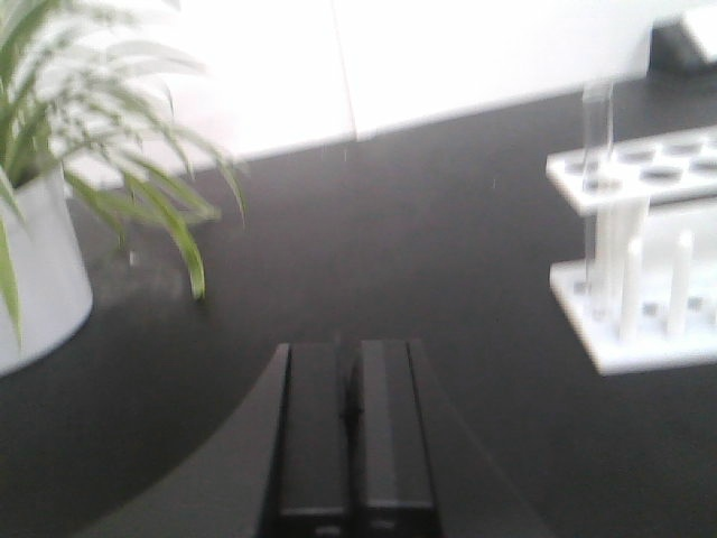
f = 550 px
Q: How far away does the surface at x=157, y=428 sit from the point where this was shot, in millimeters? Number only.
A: 352
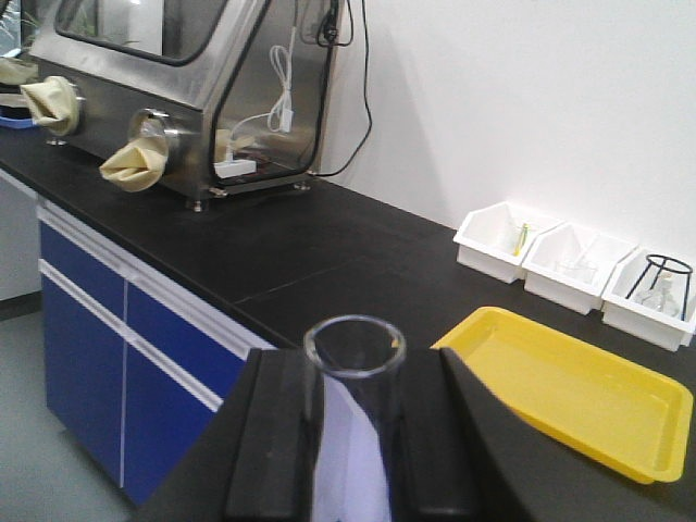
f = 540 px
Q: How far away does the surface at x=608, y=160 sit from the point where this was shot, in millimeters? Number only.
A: 1184
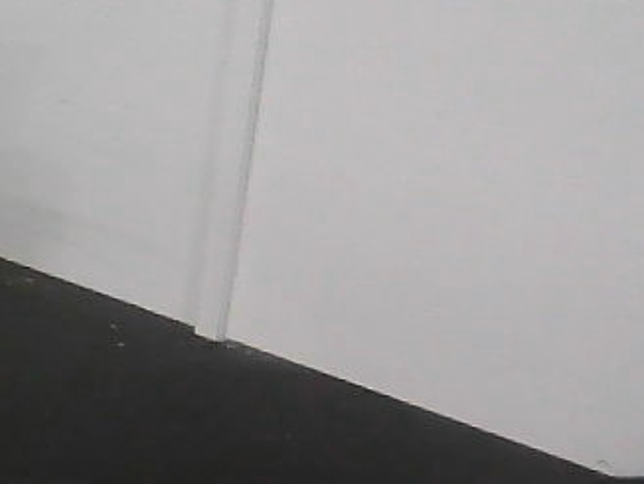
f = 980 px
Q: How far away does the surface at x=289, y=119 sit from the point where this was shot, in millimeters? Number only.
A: 823
